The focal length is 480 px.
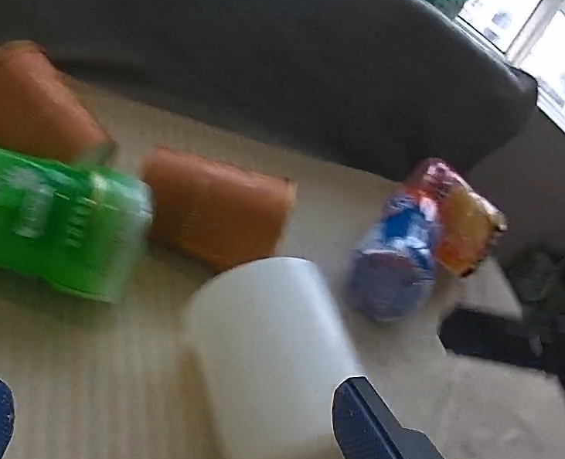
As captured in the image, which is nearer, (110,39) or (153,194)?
(153,194)

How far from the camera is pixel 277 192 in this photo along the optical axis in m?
0.275

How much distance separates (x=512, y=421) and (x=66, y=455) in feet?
1.214

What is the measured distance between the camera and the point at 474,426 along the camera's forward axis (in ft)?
1.103

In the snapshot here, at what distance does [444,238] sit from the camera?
434 mm

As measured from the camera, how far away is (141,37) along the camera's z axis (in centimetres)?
41.0

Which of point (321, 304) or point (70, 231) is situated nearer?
point (70, 231)

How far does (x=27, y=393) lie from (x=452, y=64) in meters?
0.539

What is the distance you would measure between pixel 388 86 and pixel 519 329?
1.375ft

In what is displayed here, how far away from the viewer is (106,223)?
20.2 cm

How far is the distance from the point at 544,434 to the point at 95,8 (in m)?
0.579

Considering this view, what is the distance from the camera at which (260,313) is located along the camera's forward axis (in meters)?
0.211

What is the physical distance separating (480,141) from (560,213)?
12.27 inches

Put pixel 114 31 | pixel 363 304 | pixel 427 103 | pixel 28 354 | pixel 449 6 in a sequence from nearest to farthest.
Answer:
pixel 28 354
pixel 363 304
pixel 114 31
pixel 427 103
pixel 449 6

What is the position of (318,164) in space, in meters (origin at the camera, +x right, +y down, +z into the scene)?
(0.038, -0.068, 0.496)

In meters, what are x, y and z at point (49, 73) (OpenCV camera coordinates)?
(-0.135, -0.096, 0.250)

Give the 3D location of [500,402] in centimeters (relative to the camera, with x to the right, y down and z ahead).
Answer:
(20.3, 14.7, 37.7)

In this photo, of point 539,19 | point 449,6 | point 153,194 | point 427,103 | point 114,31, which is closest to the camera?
point 153,194

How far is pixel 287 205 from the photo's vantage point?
27.3cm

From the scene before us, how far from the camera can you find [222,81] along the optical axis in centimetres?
46.7

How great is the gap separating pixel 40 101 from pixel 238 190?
0.126 m

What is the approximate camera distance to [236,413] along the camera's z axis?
0.193 meters

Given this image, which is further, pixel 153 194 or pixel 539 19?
pixel 539 19
